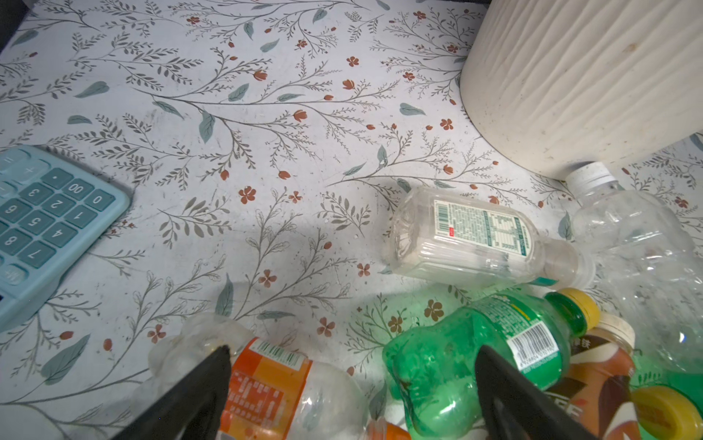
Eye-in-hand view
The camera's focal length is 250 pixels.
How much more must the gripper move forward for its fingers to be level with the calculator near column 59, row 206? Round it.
12 centimetres
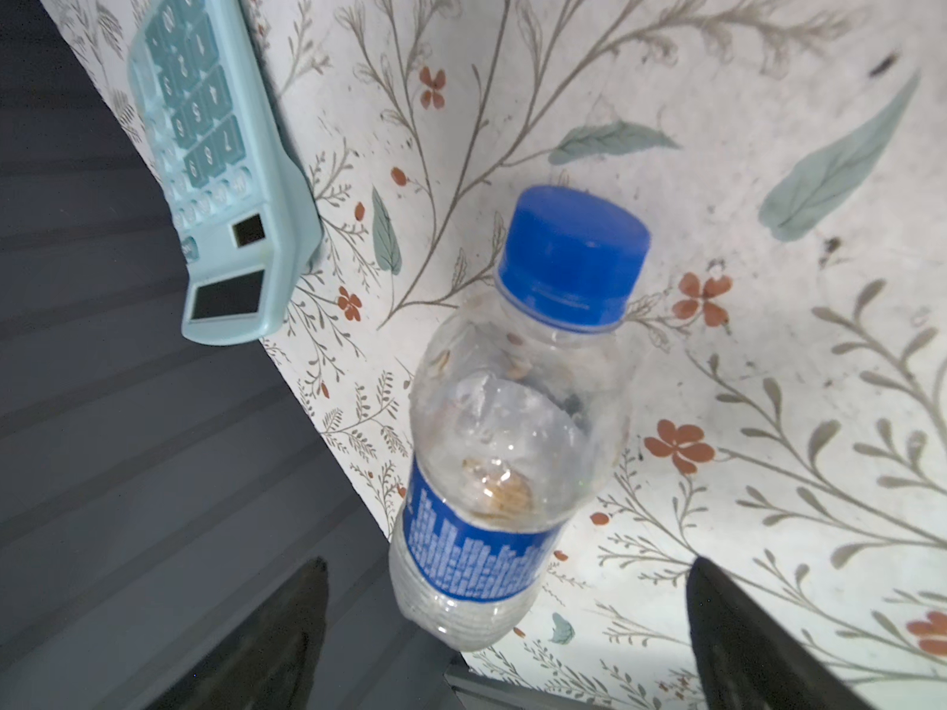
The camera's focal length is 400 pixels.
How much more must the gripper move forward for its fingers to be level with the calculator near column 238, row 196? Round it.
13 centimetres
